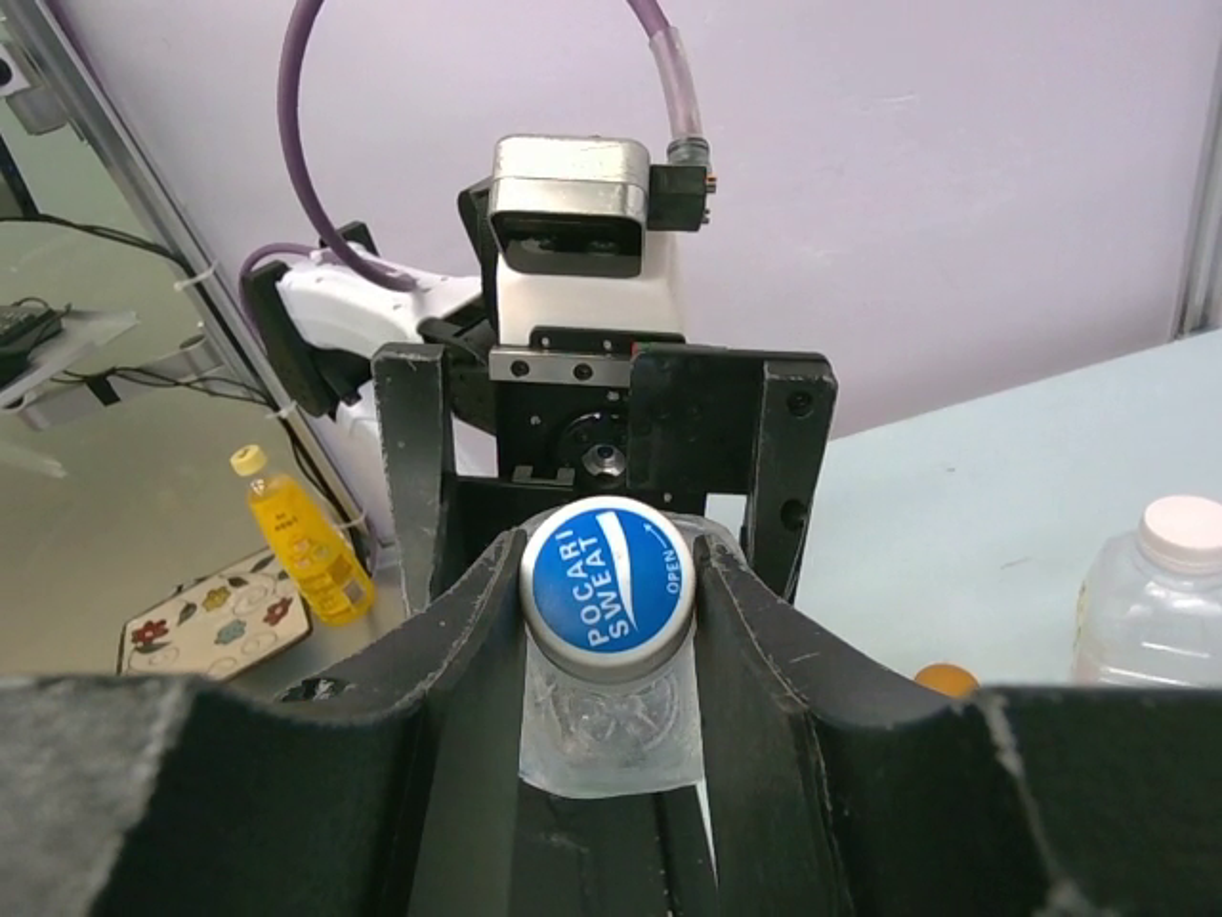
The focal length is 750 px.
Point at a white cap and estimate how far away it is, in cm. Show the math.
Position in the image: (1180, 526)
Edges: (1179, 495), (1179, 574)
Apparent size = 574 − 495 = 79 px
Physical size ≈ 4.0 cm
Depth = focal length × physical size ÷ apparent size = 750 × 4.0 ÷ 79 = 38.0 cm
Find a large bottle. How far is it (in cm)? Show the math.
Position in the image: (316, 554)
Edges: (274, 550), (325, 517)
Apparent size = √((325 − 274)² + (550 − 517)²) = 61 px
Physical size ≈ 6.0 cm
Depth = focal length × physical size ÷ apparent size = 750 × 6.0 ÷ 61 = 73.8 cm
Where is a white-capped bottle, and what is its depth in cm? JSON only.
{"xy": [608, 572], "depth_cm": 12.2}
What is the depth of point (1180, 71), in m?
0.721
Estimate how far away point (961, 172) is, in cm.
75.5
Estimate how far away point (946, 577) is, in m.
0.656
